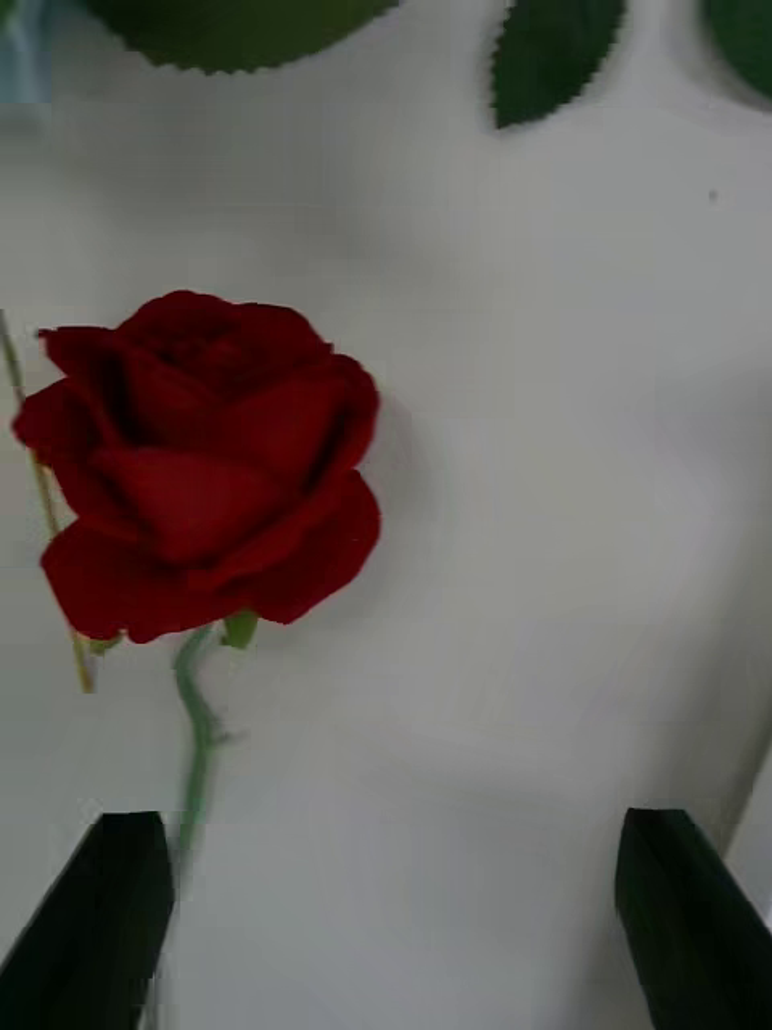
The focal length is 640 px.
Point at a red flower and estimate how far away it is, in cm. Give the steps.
Position in the image: (185, 459)
Edges: (59, 480), (370, 438)
Apparent size = √((370 − 59)² + (480 − 438)²) = 314 px
Physical size ≈ 7.2 cm
Depth = focal length × physical size ÷ apparent size = 640 × 7.2 ÷ 314 = 14.7 cm
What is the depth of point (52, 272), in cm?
19.1
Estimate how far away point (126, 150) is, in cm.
18.1
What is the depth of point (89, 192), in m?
0.185
